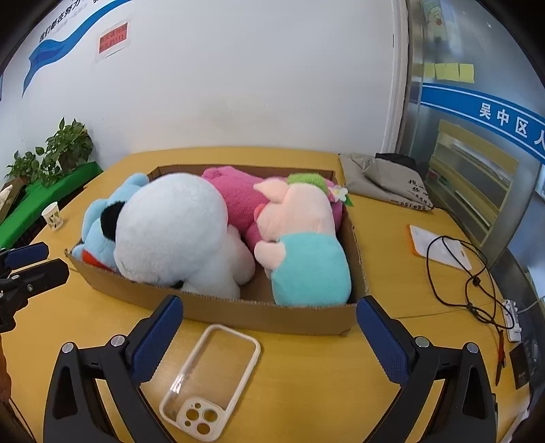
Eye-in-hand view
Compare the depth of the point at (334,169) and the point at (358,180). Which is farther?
The point at (334,169).
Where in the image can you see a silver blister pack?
No silver blister pack in this image.
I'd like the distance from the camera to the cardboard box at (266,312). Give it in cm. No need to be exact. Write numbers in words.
Twenty-one centimetres.
